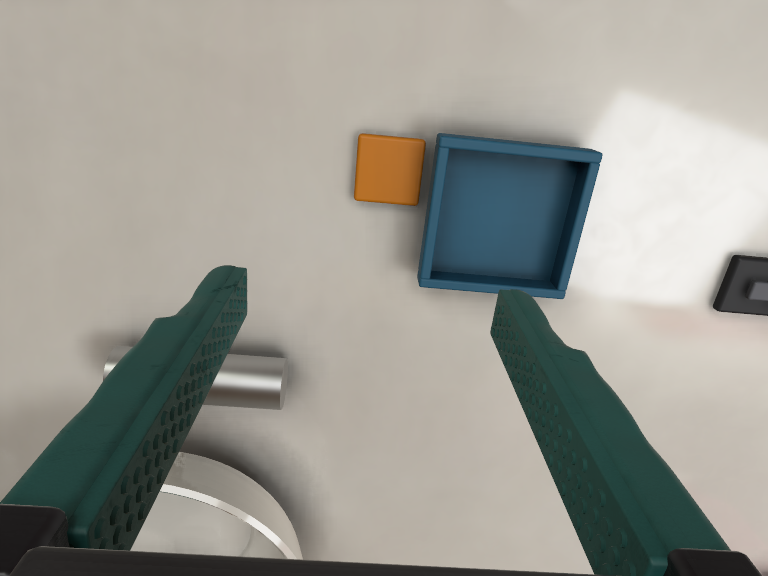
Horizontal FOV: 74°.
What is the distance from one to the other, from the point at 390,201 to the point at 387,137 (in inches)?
1.86

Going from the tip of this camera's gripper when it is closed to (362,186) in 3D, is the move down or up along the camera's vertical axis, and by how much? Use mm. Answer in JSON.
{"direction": "up", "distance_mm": 81}

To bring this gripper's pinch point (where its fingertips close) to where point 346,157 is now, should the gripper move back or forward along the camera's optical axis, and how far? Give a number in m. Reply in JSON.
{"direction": "forward", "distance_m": 0.215}

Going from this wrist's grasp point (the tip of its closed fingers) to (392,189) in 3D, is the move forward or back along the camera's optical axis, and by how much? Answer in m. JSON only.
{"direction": "forward", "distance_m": 0.218}

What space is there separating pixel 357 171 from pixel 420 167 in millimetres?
47

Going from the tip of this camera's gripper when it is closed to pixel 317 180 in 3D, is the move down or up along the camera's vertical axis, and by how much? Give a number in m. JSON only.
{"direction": "up", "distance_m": 0.086}

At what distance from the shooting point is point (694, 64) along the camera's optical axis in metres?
0.363

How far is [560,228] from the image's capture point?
0.399 m

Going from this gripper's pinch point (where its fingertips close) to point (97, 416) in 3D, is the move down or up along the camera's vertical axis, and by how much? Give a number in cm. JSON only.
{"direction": "down", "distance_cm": 1.9}

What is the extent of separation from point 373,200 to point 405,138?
5.1 cm

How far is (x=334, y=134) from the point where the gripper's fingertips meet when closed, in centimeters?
24.1

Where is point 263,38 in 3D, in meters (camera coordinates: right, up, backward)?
(-0.082, 0.171, -0.350)

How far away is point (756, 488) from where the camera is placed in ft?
1.732

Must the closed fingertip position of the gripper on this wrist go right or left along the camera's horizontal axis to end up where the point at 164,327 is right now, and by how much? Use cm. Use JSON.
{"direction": "left", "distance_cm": 4.9}

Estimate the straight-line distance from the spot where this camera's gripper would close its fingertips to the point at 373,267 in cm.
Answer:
25.2

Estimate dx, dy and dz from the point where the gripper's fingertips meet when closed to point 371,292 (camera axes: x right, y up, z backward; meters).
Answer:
(-0.007, 0.001, -0.260)

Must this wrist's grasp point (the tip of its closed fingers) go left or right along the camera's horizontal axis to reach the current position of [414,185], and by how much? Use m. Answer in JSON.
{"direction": "right", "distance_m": 0.027}

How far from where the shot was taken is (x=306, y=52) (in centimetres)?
35.4

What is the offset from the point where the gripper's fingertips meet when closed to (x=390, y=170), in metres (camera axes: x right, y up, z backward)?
(0.009, 0.092, -0.212)

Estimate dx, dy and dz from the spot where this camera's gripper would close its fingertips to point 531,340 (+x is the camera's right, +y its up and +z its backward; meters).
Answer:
(0.043, -0.010, 0.032)
